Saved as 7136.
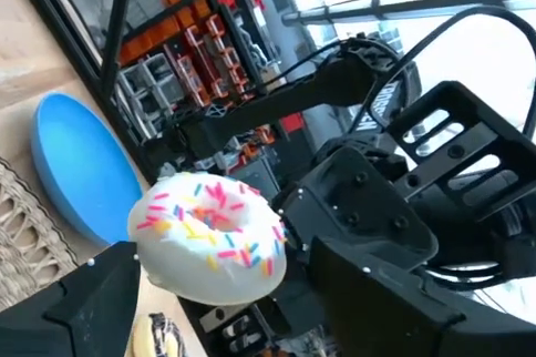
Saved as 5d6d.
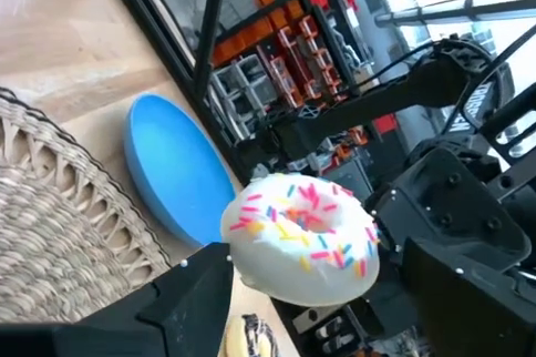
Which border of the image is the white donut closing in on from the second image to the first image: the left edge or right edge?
left edge
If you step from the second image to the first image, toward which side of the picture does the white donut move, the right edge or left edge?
left edge
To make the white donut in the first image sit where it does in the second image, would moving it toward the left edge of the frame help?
no
